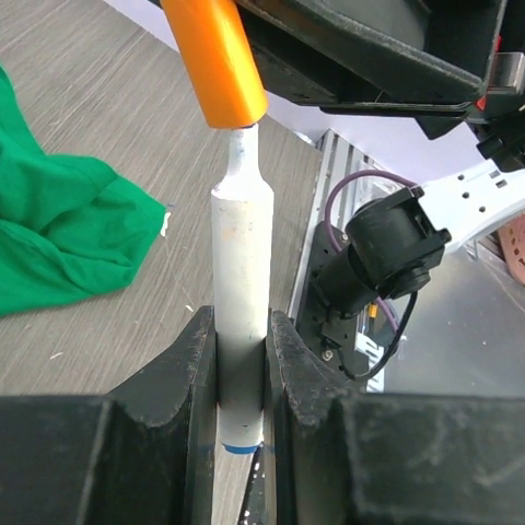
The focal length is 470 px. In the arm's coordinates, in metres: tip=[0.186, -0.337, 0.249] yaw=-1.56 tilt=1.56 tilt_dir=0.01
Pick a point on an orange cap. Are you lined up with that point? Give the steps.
Orange cap: pixel (203, 21)
Going straight down, the gripper lands at: (76, 481)
Gap right in the picture: about -0.048 m, after correcting for the viewing angle (in raw pixels, the point is right of the landing spot)
Gap up in the picture: about 0.002 m
Picture right, in the arm's axes = (cos(yaw), sin(yaw)) = (cos(-1.56), sin(-1.56)) = (0.011, -1.000)
Picture up, in the arm's axes = (-sin(yaw), cos(yaw)) = (1.000, 0.011)
Move = gap right * picture right + gap up * picture up = -0.048 * (0.011, -1.000) + 0.002 * (1.000, 0.011) = (0.001, 0.048) m
New position = tip + move = (0.186, -0.337) + (0.001, 0.048) = (0.187, -0.289) m
Length of the move = sqrt(0.001^2 + 0.048^2) = 0.048 m
Lined up (within 0.02 m)? 0.048 >= 0.02, so no
